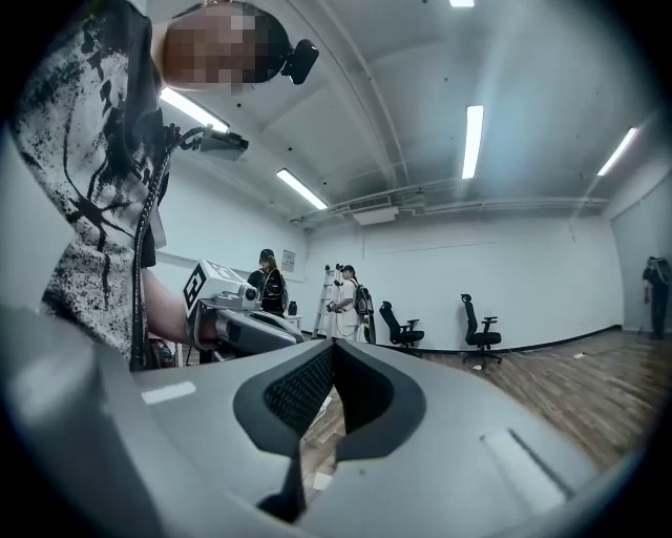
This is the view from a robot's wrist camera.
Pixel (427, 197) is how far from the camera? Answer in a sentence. The camera is 2.82 meters from pixel (427, 197).
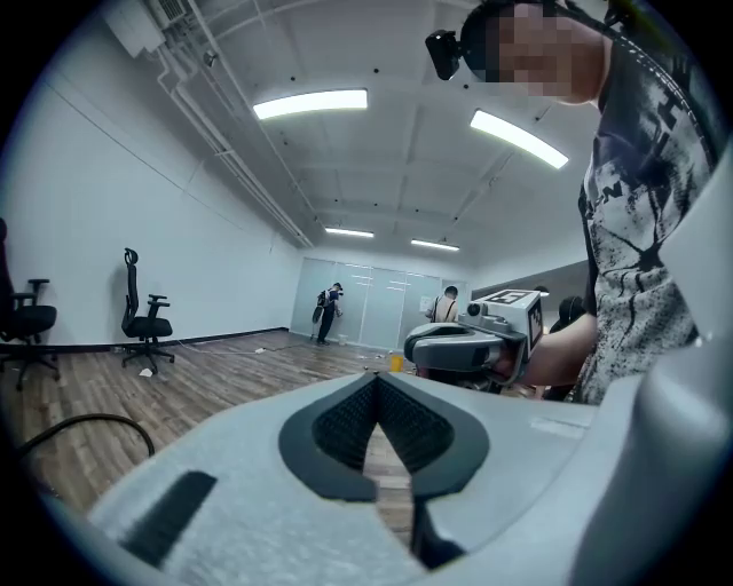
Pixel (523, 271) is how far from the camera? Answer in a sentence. The camera is 2.95 meters from pixel (523, 271).
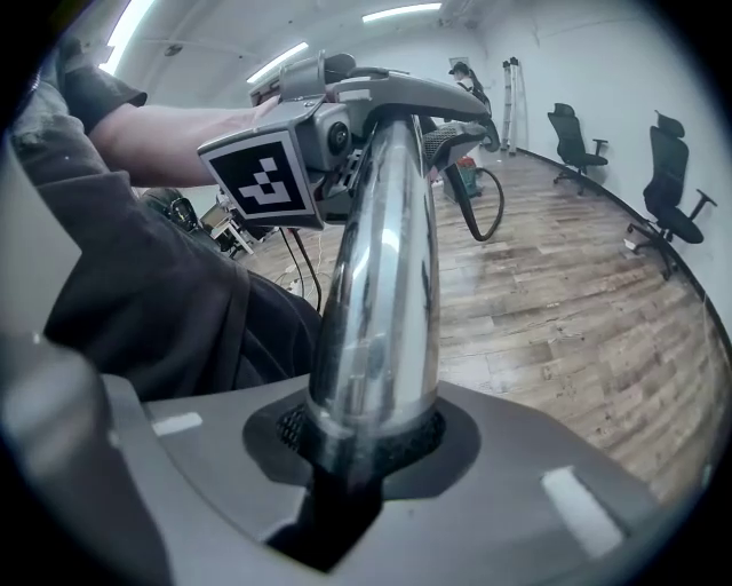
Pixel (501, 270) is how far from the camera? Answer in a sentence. The camera is 0.93 meters from pixel (501, 270).
